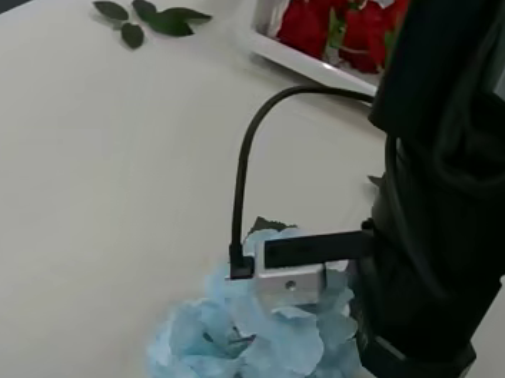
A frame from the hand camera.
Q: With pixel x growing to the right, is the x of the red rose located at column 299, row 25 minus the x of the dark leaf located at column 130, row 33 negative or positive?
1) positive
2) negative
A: 1
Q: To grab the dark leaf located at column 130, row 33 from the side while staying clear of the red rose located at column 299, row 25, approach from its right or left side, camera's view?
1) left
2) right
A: 1
